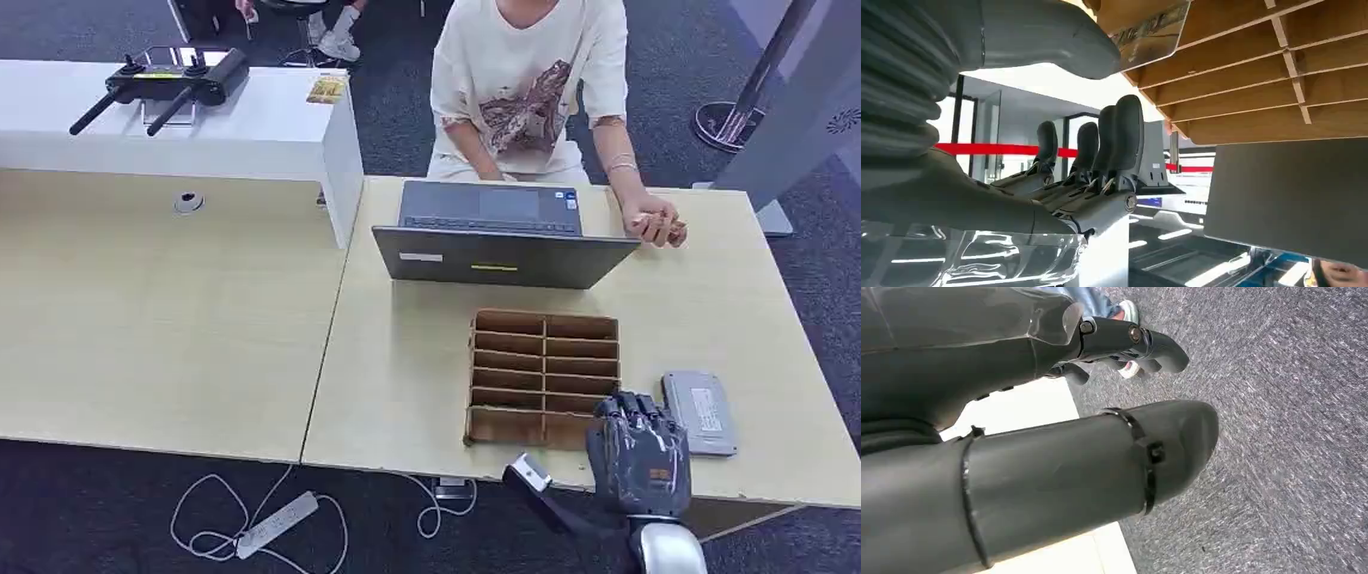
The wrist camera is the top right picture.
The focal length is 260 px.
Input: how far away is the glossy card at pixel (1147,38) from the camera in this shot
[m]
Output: Around 0.152 m
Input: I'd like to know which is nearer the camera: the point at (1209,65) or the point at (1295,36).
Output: The point at (1295,36)
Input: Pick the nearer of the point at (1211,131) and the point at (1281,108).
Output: The point at (1281,108)
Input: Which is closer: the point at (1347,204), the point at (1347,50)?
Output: The point at (1347,50)
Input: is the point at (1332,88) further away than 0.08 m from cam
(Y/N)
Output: Y
